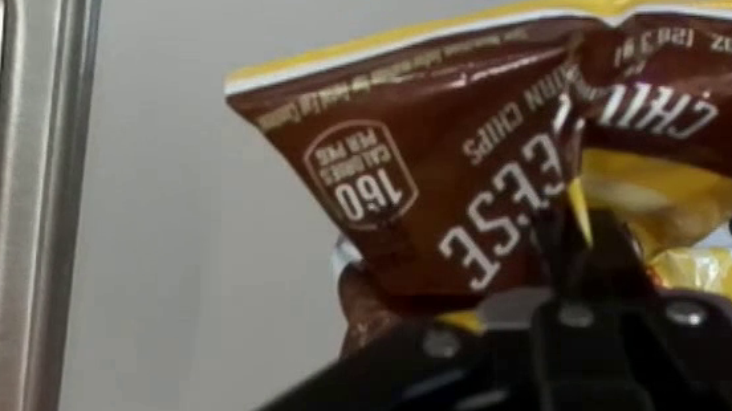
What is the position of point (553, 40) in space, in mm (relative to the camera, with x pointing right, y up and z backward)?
(29, 26, -149)

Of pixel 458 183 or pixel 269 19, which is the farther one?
pixel 269 19

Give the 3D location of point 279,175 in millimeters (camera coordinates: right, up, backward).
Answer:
(-34, 12, -378)

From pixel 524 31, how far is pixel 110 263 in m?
0.280

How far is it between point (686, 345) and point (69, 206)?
12.31 inches

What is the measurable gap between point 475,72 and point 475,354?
0.163 ft

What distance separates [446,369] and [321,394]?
1.6 centimetres

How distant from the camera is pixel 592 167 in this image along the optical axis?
0.158m

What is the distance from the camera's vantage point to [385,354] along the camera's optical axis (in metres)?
0.120

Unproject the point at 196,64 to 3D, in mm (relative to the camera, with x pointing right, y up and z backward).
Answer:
(-64, 54, -366)

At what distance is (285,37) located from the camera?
14.20 inches

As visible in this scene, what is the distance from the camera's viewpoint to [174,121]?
374 mm

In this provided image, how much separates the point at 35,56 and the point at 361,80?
25.2 centimetres

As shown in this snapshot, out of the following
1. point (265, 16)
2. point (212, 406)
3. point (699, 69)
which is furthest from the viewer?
point (212, 406)

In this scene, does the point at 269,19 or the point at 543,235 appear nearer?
the point at 543,235

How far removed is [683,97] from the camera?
0.485 ft

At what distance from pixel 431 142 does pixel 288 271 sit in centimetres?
24.2

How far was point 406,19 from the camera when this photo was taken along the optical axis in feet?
1.168

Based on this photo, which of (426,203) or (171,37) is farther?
(171,37)

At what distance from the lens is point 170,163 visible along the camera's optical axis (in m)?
0.380

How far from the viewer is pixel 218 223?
1.268ft

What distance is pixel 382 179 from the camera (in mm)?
159

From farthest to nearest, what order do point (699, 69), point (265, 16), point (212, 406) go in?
point (212, 406), point (265, 16), point (699, 69)
